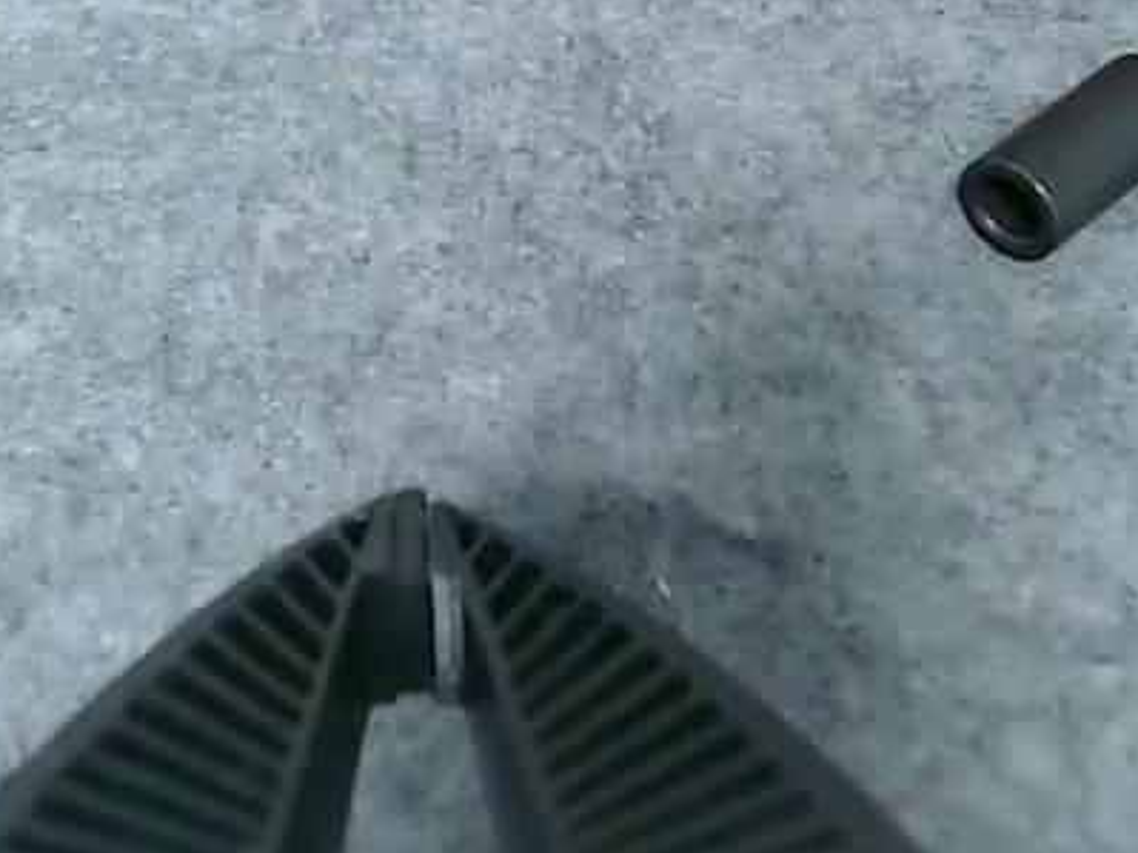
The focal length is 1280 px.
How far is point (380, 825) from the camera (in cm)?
15.9
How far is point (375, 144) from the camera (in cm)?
20.4
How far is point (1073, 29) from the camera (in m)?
0.22
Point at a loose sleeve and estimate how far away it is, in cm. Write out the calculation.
Pixel: (1076, 155)
Edges: (1045, 110), (1114, 201)
Size in the image = sqrt((1114 - 1045)**2 + (201 - 110)**2) = 114 px
Actual size ~ 1.7 cm
Depth = focal length * actual size / size in the image = 1280 * 1.7 / 114 = 19.1 cm
